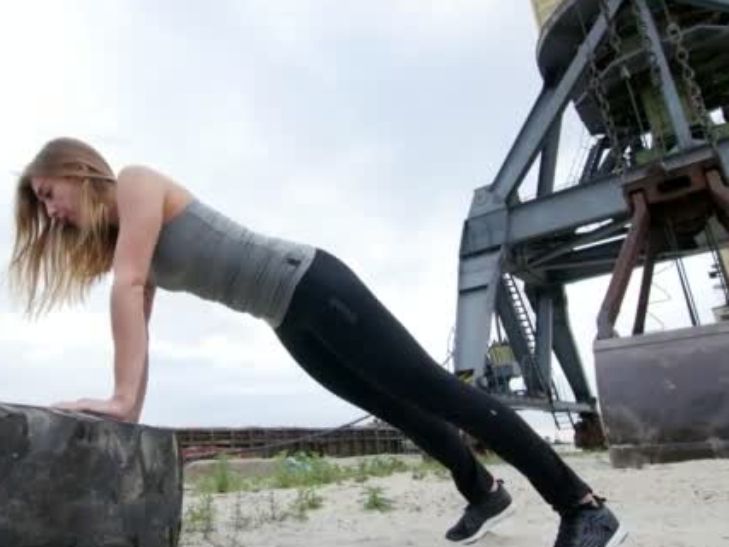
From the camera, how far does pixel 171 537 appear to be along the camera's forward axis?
1668mm

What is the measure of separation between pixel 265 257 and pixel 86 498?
840mm

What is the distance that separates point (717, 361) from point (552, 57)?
8.05 metres

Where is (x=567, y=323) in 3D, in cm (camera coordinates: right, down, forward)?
(393, 98, 1302)

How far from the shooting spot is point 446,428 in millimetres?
2468

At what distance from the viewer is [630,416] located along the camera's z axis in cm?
475

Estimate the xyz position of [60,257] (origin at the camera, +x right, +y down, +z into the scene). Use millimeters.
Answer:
(-967, -52, 1989)

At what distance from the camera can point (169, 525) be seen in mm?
1653

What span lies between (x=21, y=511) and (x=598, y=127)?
14.1m

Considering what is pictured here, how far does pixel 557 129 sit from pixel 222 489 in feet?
25.9

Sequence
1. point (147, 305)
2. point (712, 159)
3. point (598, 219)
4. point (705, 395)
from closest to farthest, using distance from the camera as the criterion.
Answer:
1. point (147, 305)
2. point (705, 395)
3. point (712, 159)
4. point (598, 219)

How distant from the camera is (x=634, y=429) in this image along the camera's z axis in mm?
4730

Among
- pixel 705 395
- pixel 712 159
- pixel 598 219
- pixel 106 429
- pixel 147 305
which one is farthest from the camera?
pixel 598 219

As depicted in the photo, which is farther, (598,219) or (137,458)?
(598,219)

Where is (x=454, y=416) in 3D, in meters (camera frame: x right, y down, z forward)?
(0.28, 0.44, 2.04)

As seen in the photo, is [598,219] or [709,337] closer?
[709,337]

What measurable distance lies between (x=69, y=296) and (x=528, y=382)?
33.8 feet

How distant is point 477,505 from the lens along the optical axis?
253 centimetres

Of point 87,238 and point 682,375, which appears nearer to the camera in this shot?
point 87,238

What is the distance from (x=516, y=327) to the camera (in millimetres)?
11307

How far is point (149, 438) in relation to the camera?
5.15ft

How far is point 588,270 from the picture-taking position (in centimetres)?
1236

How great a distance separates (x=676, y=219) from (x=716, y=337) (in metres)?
1.61
